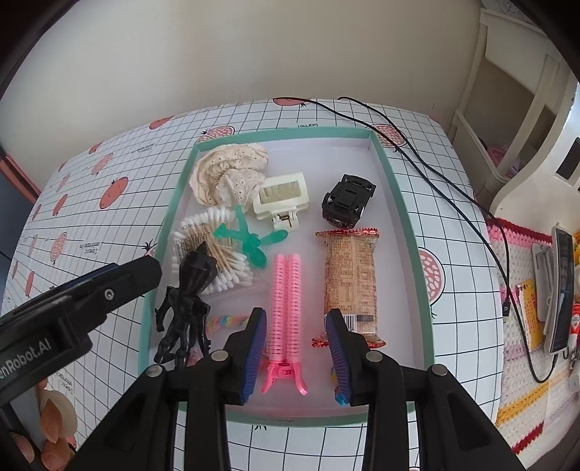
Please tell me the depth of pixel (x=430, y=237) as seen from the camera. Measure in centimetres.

19.8 cm

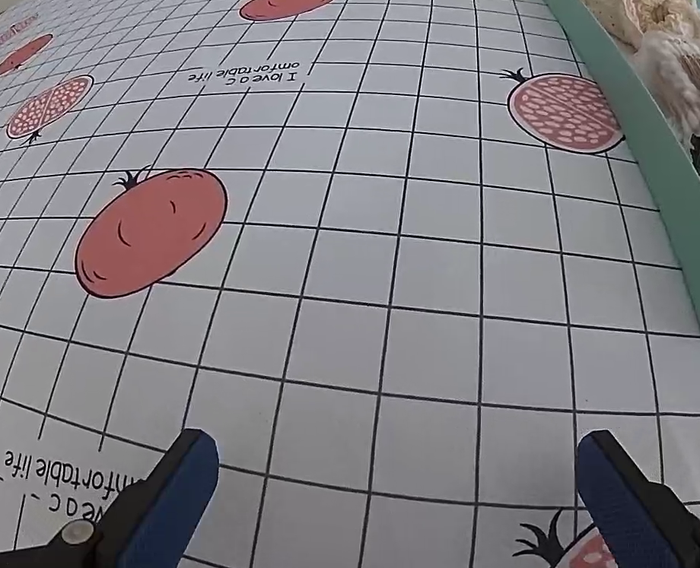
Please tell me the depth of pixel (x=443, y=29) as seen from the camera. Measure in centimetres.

25.0 cm

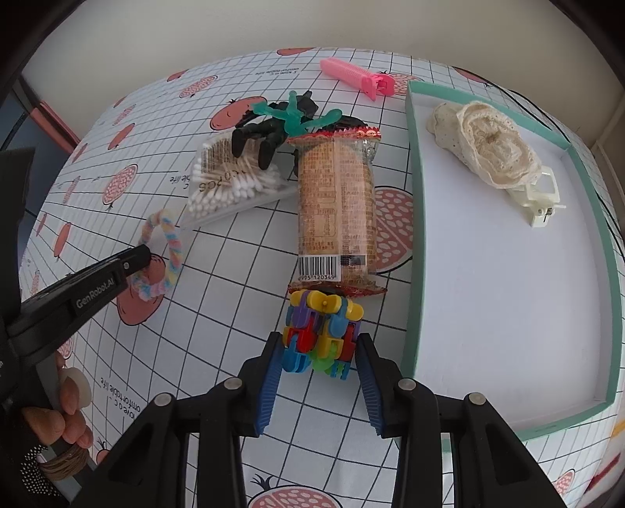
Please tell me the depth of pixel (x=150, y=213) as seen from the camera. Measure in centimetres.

19.1 cm

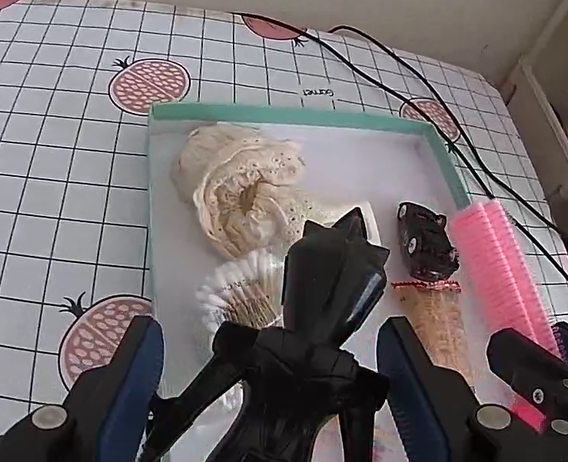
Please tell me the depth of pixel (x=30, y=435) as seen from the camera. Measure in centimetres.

6.6 cm

